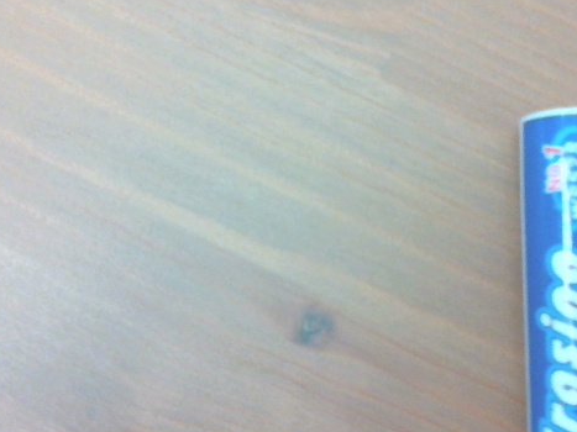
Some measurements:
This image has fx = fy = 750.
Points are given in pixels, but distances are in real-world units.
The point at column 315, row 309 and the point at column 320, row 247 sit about 1.2cm from each other.
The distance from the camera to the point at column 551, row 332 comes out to 13.6cm.
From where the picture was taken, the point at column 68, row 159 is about 15.3cm away.
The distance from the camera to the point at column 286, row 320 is 15.1cm.
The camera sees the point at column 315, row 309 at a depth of 15.1cm.
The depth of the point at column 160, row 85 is 15.4cm.
